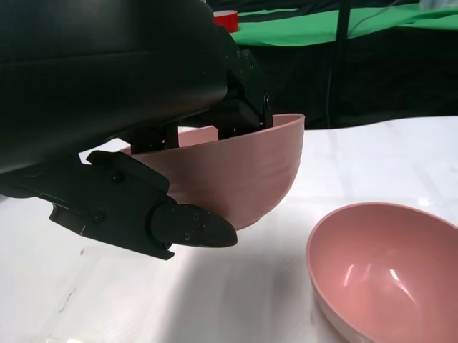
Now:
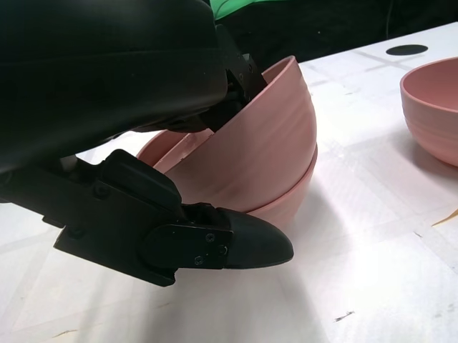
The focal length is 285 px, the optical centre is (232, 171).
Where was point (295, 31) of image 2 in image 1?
[433, 65]
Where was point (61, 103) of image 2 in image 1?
on the gripper
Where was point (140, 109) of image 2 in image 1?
on the gripper
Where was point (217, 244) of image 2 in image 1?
on the gripper
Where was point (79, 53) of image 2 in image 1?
on the gripper
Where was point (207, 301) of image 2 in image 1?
out of view
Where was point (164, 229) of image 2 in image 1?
on the gripper
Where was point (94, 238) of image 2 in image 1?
on the gripper
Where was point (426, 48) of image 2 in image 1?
out of view
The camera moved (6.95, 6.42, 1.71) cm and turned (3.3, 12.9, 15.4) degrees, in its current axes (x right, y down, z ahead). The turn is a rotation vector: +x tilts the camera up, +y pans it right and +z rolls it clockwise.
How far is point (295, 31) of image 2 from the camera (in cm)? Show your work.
In image 1: (433, 65)
Lens distortion: small
Corrected for the turn = (433, 65) rotated by (-3.3, -12.9, -15.4) degrees = (319, 58)
Shift in y = 58 − 31 = 27 px
Pixels from centre = 58 − 171 = -113 px
Depth = (focal length × move down − pixels from centre × move ahead) ÷ shift = (285 × 6.42 − (-113) × 1.71) ÷ 27 = (1829.7 − (-193.23)) ÷ 27 = 2022.93 ÷ 27 = 74.9 cm
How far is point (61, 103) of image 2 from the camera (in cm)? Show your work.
In image 1: it moves with the camera, so can't triangulate
Depth by eye ≈ 5.6 cm
